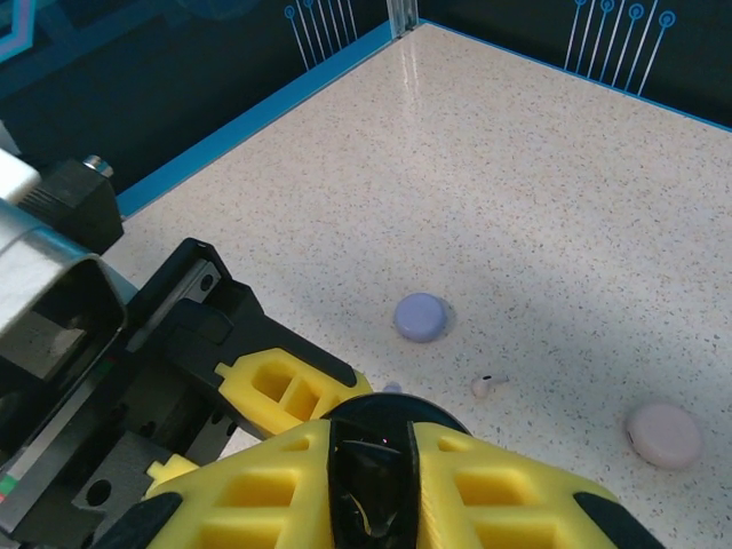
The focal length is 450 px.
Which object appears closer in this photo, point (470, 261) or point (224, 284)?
point (224, 284)

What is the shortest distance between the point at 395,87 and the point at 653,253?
429 mm

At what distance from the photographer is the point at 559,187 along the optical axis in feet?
1.668

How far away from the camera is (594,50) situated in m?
0.598

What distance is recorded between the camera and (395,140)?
1.985 feet

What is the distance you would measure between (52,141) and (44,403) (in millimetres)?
612

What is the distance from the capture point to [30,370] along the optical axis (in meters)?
0.087

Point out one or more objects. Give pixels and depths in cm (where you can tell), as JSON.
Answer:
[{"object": "black earbud", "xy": [374, 486], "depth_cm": 8.5}, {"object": "pale pink earbud", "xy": [486, 388], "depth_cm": 38.8}, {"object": "lilac earbud", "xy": [391, 388]}, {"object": "pale pink round disc", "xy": [663, 435], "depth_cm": 33.3}, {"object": "speckled table", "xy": [549, 206], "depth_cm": 49.6}, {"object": "lilac round disc", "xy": [420, 317], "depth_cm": 42.6}]

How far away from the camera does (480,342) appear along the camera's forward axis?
0.420 meters

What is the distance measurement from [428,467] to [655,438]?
0.348 meters

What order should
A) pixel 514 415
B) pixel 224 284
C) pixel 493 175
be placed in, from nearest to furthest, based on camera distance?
pixel 224 284 → pixel 514 415 → pixel 493 175

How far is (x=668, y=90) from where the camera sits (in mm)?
561

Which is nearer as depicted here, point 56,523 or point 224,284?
point 56,523

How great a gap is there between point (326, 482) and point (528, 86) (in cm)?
67.2

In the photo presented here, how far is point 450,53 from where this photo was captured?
0.702 metres

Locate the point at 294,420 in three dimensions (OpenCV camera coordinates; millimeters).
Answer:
(-20, 39, 124)

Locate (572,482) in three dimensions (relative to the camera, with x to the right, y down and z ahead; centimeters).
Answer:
(3.0, 2.9, 6.4)

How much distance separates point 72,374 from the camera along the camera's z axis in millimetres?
109
